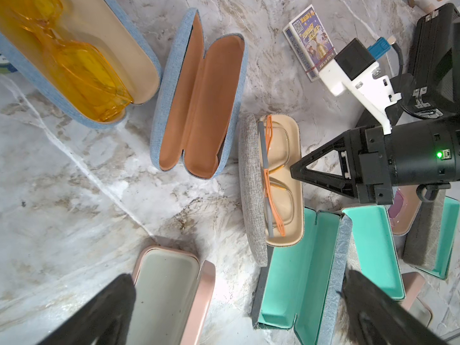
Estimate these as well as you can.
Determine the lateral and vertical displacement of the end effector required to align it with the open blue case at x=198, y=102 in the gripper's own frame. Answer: Jog 5 cm to the left and 3 cm up.
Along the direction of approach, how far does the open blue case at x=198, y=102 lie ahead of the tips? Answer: 19 cm.
